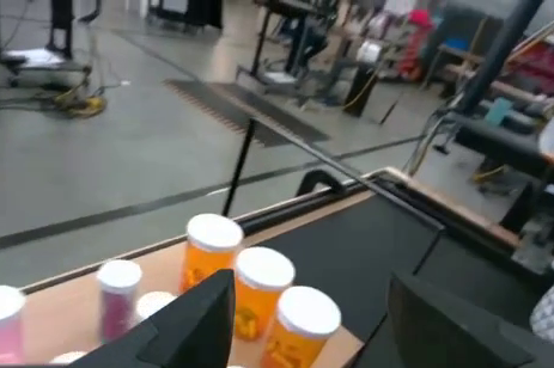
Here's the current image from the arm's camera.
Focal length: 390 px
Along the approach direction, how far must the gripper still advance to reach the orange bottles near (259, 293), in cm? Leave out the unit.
15.0
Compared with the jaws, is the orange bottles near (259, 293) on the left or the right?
left
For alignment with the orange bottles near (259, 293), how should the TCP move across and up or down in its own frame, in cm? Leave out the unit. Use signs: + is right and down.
[-2.4, 9.2]
